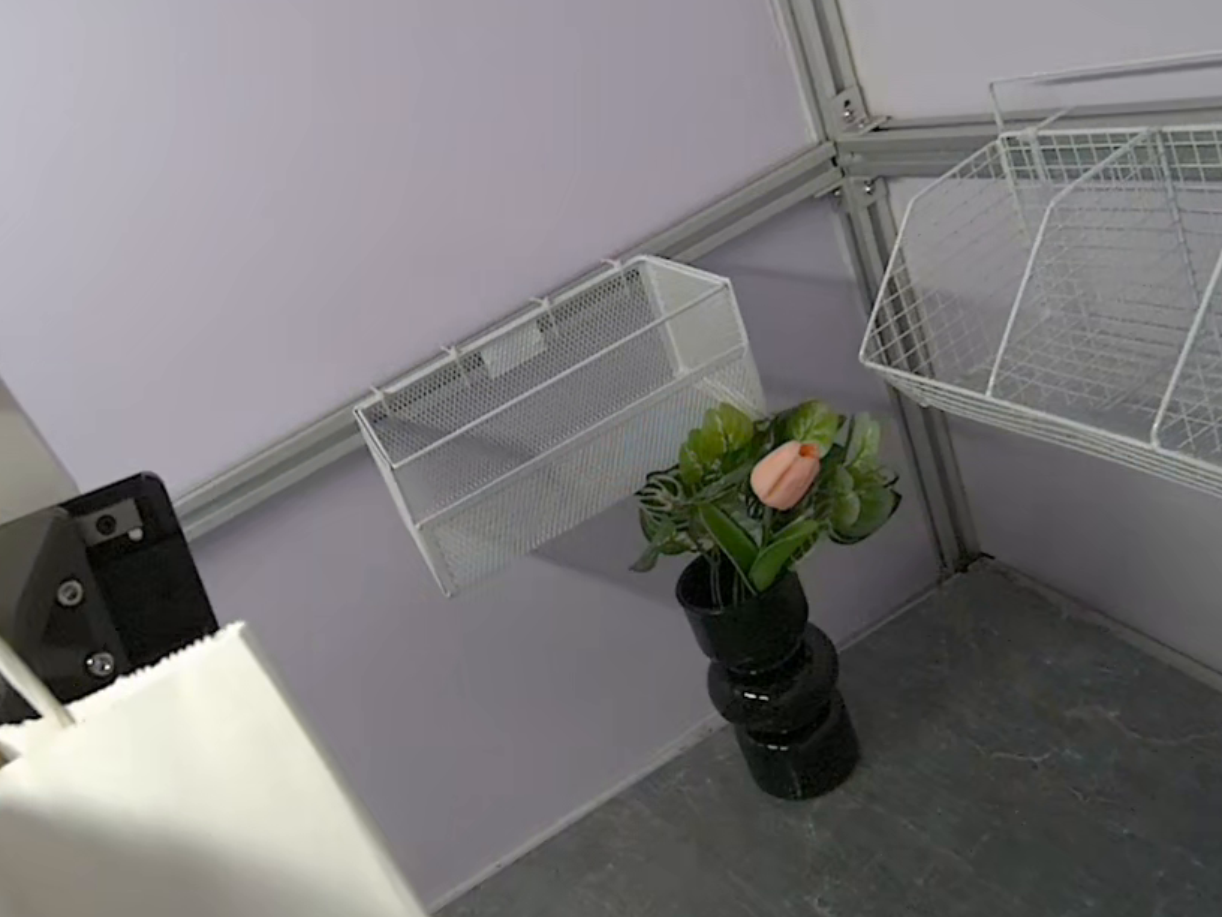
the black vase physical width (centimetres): 10
